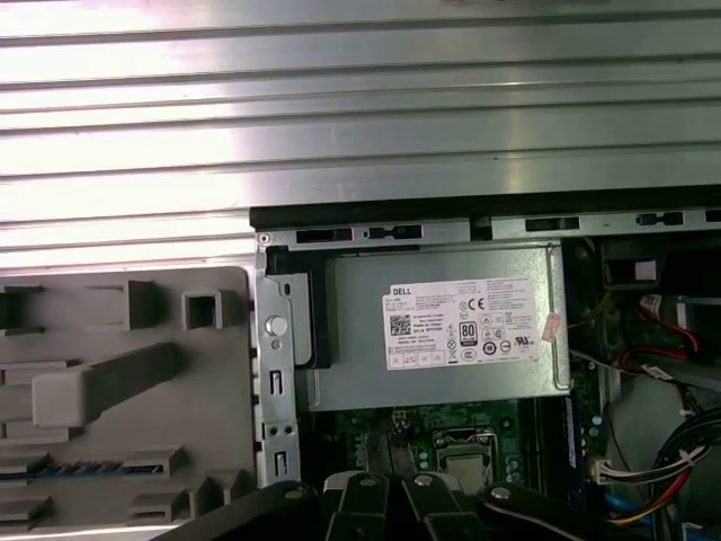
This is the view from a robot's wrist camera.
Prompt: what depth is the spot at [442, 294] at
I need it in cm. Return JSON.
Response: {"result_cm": 22.5}

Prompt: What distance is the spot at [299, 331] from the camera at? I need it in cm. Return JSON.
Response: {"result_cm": 21.1}

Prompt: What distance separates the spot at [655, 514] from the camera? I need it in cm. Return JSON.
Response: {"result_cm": 32.3}

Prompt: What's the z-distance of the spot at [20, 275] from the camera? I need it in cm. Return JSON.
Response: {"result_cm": 37.3}

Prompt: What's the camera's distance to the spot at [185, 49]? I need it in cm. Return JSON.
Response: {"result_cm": 38.5}

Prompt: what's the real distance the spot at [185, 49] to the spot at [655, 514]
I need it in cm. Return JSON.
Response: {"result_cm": 52.7}

